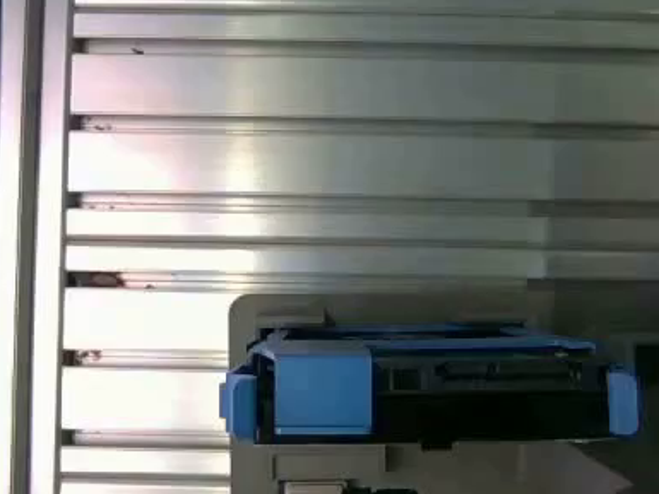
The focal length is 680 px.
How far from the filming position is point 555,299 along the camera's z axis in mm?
340

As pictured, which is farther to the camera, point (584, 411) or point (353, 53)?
point (353, 53)

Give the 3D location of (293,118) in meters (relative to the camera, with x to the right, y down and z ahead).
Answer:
(-0.018, -0.066, 0.349)

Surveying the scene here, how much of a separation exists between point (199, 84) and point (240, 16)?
0.136ft

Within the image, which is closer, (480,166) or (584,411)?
(584,411)

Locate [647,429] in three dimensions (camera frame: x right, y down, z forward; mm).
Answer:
(157, 90, 331)

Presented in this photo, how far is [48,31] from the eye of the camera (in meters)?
0.35

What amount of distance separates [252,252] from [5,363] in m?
0.14

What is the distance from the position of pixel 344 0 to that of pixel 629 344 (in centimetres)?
21.8

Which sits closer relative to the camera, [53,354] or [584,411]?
[584,411]

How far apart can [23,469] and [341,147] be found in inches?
9.10

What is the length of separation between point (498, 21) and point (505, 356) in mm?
221

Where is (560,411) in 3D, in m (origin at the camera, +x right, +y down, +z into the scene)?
(0.064, 0.045, 0.186)

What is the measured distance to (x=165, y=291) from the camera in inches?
13.57

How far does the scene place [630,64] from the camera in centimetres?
34.9

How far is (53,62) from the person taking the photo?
13.71 inches

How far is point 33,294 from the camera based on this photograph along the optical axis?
0.35m

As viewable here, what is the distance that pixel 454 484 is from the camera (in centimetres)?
32.9

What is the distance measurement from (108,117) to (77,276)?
0.08m

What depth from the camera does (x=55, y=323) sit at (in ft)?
1.12

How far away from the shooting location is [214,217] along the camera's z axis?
0.35 meters
